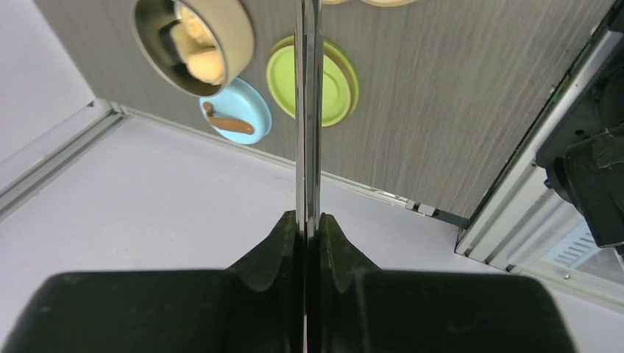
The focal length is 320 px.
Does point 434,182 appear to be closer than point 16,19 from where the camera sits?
Yes

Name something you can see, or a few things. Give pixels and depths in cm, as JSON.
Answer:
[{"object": "green lid", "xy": [335, 81], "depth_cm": 34.4}]

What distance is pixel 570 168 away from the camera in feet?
0.608

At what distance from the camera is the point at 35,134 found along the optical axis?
1.870 feet

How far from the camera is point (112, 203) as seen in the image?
558mm

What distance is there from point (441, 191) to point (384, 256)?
0.142m

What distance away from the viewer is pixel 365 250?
1.631 ft

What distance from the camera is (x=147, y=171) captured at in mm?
606

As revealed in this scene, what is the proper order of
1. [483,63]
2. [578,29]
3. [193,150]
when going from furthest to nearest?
[193,150] > [483,63] > [578,29]

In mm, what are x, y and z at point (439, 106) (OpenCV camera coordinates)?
(131, -74, 324)

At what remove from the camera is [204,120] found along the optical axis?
521 mm

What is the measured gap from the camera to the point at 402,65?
31.0cm

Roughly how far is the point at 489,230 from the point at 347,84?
0.906ft

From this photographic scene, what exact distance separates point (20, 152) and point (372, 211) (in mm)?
628

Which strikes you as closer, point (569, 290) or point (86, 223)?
point (569, 290)

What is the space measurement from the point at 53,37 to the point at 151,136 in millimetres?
227

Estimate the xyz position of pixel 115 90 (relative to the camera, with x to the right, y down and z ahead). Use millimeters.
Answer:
(-359, -160, 575)

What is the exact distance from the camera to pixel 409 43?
0.290m
